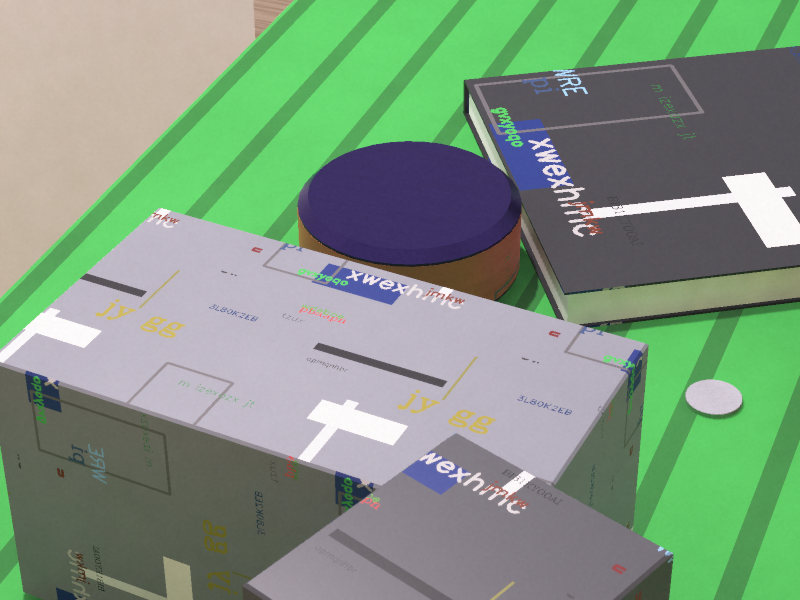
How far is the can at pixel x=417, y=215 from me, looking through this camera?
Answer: 72.4cm
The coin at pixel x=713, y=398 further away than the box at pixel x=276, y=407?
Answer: yes
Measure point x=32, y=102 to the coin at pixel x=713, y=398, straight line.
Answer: 69.8cm
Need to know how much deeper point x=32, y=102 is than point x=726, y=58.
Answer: 40.8cm
